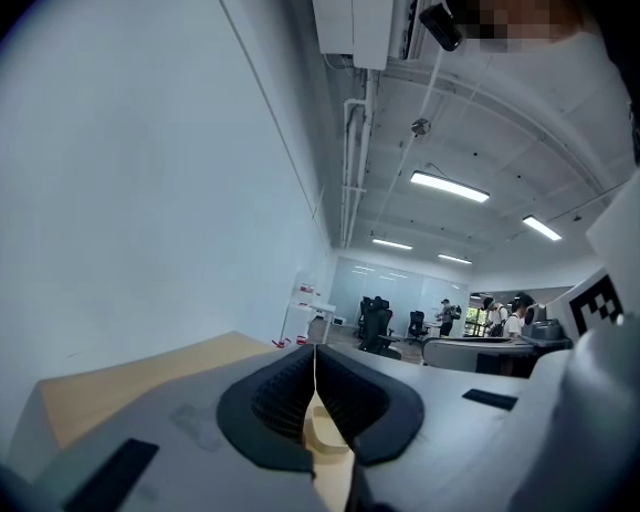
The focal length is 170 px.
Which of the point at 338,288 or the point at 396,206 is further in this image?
the point at 338,288

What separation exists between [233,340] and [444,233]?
5497 mm

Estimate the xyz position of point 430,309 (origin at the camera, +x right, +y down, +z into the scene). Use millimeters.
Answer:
(3236, 1506, 4296)

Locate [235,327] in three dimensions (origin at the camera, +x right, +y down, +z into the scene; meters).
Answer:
(-0.525, 0.452, 0.920)

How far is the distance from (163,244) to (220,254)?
0.298 m

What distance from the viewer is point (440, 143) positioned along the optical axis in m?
1.925

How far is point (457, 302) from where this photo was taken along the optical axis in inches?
169.45

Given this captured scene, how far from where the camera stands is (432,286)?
14.401ft

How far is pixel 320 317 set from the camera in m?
4.855

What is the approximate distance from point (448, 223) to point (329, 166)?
3.544 m

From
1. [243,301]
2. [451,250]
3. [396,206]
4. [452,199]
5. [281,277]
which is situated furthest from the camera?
[451,250]

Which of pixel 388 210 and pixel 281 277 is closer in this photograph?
pixel 281 277

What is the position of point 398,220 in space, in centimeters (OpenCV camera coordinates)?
(225.8, -102.5, 458.3)

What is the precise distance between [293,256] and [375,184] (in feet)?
8.964

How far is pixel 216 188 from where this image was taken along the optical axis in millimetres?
583

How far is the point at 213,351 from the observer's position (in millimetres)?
601

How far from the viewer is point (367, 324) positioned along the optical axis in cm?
207.5

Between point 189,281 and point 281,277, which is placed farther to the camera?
point 281,277

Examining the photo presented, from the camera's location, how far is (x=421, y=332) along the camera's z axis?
4023mm

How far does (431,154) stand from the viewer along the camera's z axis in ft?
7.169

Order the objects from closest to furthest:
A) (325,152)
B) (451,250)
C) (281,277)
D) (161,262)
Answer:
(161,262) → (281,277) → (325,152) → (451,250)

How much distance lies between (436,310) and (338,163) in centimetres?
469.1

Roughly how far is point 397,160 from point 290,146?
2.335 m
